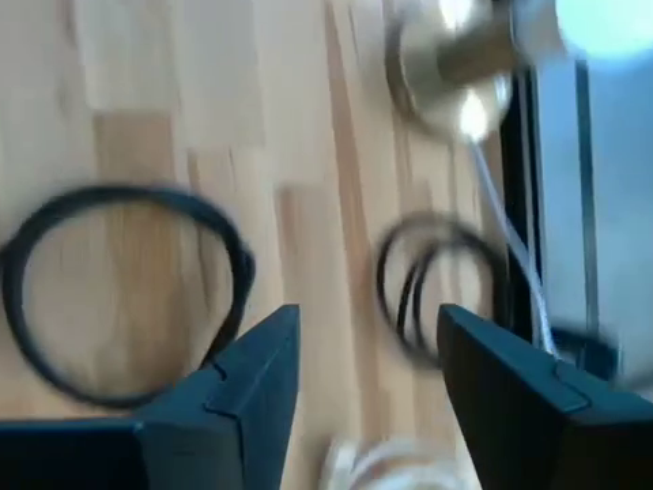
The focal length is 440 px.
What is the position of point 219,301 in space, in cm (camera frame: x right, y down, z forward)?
(-6.1, 3.2, 25.2)

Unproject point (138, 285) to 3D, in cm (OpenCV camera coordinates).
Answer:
(-10.0, 2.1, 23.4)

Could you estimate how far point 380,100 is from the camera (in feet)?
0.949

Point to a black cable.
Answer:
(113, 294)

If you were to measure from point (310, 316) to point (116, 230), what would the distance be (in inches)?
4.79

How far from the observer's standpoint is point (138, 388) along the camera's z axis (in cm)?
23.7

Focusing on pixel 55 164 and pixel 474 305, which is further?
pixel 474 305

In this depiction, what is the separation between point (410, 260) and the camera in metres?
0.306

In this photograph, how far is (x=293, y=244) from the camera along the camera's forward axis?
26.9cm

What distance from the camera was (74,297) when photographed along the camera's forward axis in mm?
222

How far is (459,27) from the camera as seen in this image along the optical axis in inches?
11.30

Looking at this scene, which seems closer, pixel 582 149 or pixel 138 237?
pixel 138 237

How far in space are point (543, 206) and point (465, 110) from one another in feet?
0.327

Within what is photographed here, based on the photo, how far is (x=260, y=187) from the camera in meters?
0.259

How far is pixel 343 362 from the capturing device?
288 mm

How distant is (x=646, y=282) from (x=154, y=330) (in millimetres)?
2208

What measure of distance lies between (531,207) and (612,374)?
0.144 meters

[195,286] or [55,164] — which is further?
[195,286]
